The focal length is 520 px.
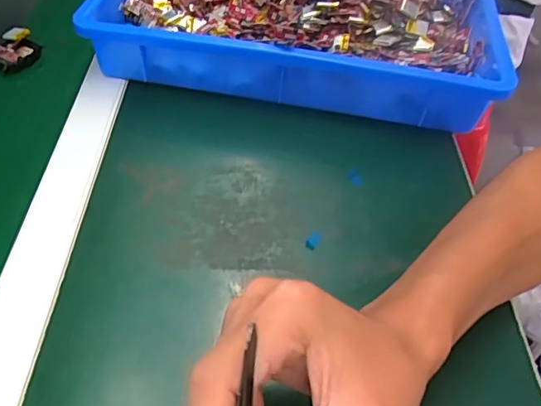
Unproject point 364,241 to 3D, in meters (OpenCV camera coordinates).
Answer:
(0.067, 0.027, 0.378)

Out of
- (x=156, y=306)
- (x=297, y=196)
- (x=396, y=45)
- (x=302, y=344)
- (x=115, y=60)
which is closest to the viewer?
(x=302, y=344)

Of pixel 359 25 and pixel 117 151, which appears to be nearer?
pixel 117 151

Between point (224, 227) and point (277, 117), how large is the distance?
13.7cm

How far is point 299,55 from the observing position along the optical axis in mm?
415

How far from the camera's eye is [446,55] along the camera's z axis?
50.5 centimetres

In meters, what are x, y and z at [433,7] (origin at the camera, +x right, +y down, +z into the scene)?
(0.175, -0.210, 0.553)

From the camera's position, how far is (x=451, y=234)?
0.337m

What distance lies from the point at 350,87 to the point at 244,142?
0.101m

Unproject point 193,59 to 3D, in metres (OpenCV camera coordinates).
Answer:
(-0.066, -0.124, 0.435)

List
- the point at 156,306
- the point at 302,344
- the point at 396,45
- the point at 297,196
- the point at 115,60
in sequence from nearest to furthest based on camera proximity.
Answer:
the point at 302,344 → the point at 156,306 → the point at 297,196 → the point at 115,60 → the point at 396,45

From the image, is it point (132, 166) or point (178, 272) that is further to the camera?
point (132, 166)

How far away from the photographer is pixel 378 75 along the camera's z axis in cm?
41.8

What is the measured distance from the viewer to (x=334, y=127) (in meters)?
0.462

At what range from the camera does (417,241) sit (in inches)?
15.00

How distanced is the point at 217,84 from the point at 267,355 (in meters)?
0.307

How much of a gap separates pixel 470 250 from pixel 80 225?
0.851 ft

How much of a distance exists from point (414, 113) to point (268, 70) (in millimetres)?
131

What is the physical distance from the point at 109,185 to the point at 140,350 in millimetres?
141

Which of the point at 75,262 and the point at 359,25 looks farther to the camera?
the point at 359,25

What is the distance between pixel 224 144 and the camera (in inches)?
16.97

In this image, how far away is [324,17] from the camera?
1.707ft

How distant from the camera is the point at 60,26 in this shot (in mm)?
662
